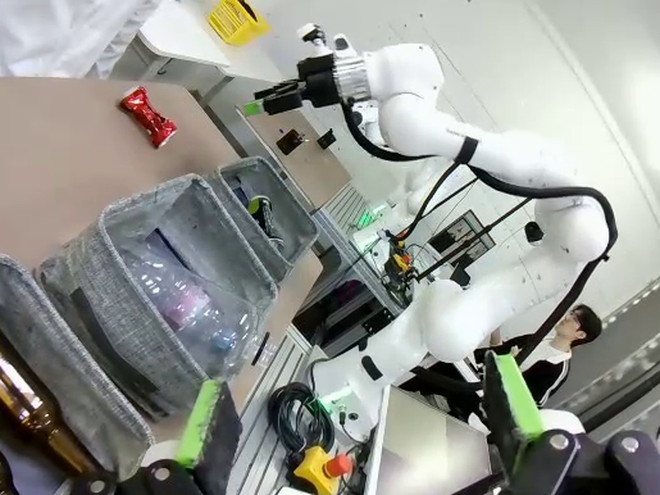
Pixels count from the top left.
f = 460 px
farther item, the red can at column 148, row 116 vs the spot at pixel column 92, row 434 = The red can at column 148, row 116.
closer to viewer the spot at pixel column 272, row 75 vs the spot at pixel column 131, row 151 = The spot at pixel column 131, row 151.
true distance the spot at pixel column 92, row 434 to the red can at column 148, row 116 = 0.608 metres.
